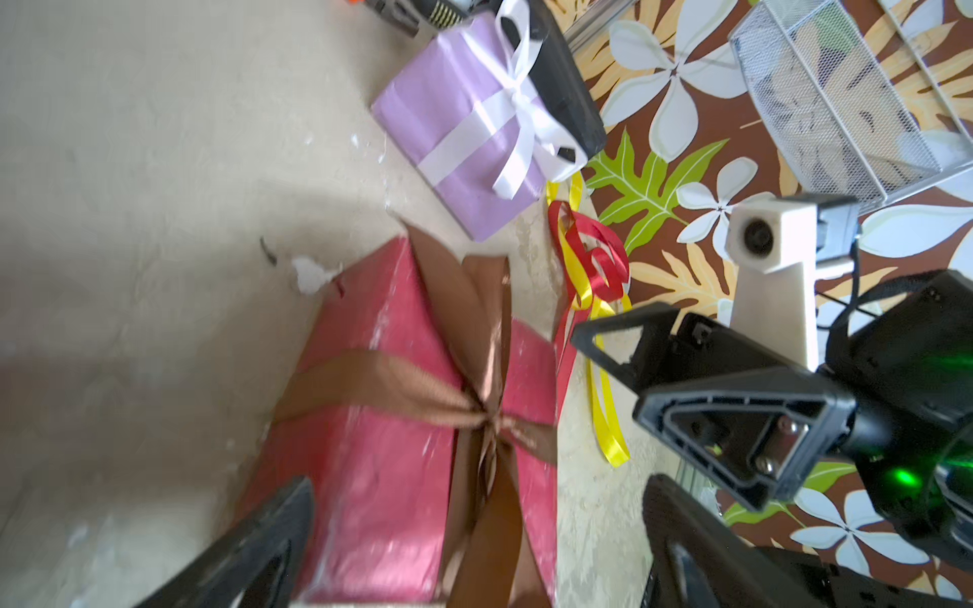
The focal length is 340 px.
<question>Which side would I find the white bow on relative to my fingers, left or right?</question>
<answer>Right</answer>
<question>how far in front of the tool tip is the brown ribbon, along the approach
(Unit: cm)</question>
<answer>Approximately 7.6 centimeters</answer>
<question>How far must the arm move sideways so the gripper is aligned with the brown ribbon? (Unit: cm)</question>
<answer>0.1 centimeters left</answer>
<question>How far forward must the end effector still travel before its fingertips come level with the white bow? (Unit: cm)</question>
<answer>Approximately 24.7 centimeters</answer>
